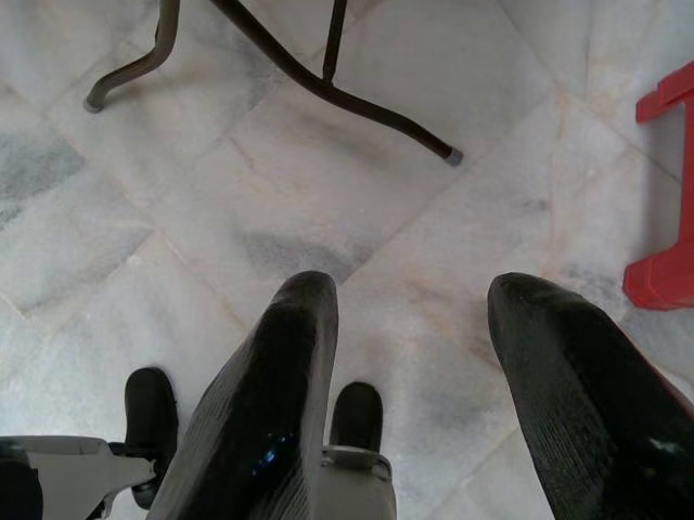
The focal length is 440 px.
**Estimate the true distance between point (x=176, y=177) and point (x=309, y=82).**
306 mm

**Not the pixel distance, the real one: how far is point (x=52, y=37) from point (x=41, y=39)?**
21 mm

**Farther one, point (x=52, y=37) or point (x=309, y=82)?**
Point (x=52, y=37)

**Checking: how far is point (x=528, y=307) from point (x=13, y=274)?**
867 mm

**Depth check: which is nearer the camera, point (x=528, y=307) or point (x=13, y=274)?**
Point (x=528, y=307)

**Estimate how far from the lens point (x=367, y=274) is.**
677 mm

